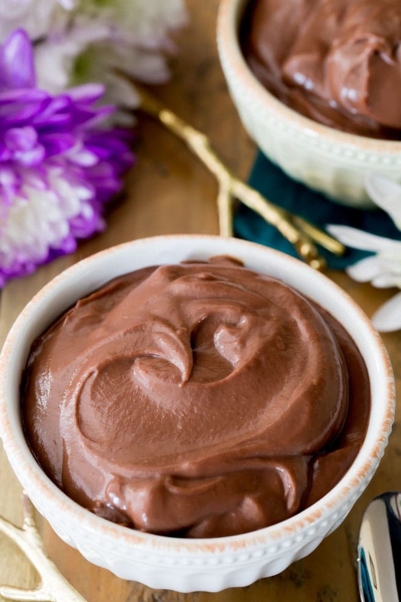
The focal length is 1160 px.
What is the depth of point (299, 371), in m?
0.318
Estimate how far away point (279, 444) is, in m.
0.305
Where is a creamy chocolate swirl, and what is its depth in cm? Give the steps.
Location: (195, 399)
Endpoints: (22, 399), (368, 404)
Apparent size = sqrt((368 - 22)^2 + (404 - 399)^2) = 346 px
Real size: about 9.3 cm
Distance = focal length * real size / apparent size = 1160 * 9.3 / 346 = 31.2 cm
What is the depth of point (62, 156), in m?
0.404
